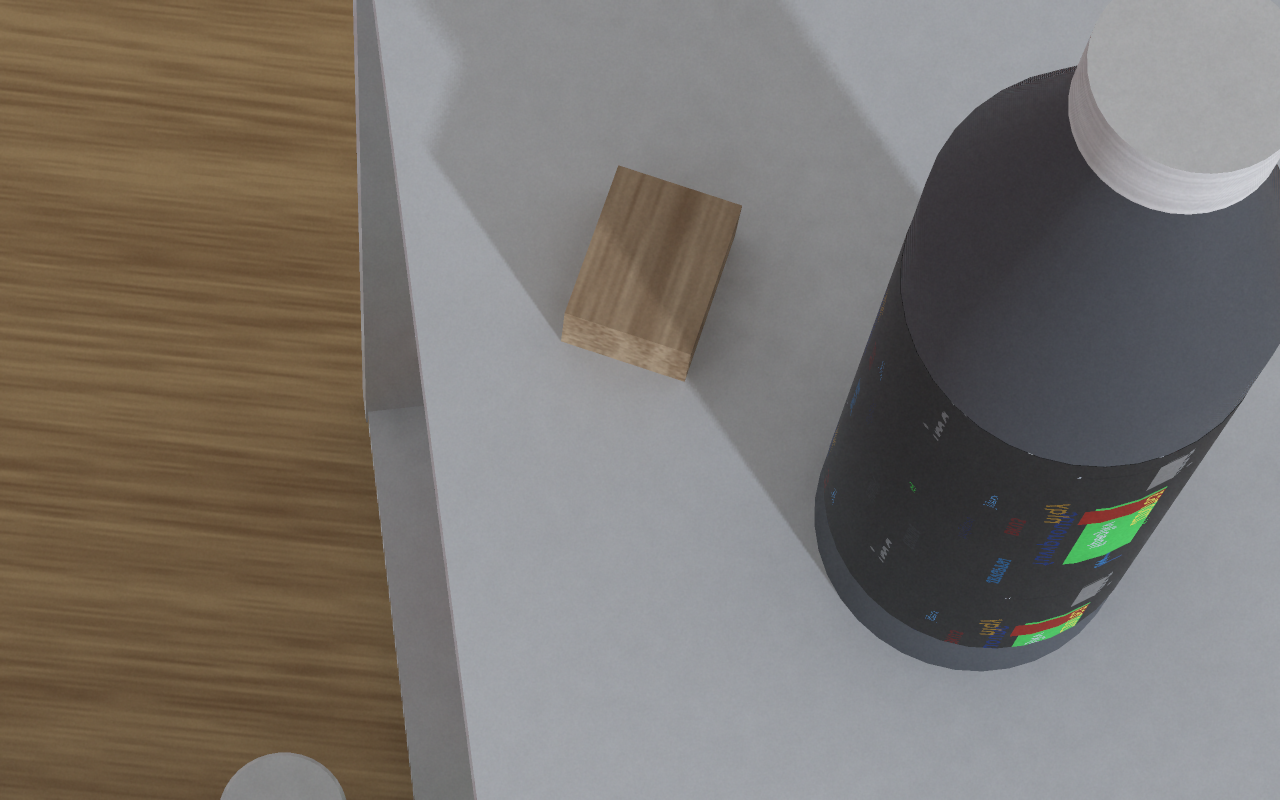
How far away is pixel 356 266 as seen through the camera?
96.5 cm

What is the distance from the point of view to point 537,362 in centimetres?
61.0

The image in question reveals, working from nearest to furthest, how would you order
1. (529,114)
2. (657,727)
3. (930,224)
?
(930,224), (657,727), (529,114)

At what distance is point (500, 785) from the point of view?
1.905 ft

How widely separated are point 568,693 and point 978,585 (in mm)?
82

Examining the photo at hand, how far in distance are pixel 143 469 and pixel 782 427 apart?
0.370m

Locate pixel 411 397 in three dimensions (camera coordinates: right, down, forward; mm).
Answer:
(-65, -1, 934)

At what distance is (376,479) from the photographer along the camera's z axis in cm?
93.2

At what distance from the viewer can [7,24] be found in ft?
3.231

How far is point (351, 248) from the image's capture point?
3.171ft

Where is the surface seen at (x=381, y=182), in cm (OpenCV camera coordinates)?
(-6.3, -5.3, 79.4)

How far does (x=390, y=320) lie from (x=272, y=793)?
0.425 feet

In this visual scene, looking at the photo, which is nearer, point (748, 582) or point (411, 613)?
point (748, 582)

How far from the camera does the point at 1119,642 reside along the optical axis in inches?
23.55

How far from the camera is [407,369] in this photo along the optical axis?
913 millimetres

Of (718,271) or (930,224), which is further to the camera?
(718,271)

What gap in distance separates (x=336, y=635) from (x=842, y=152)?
34.0cm
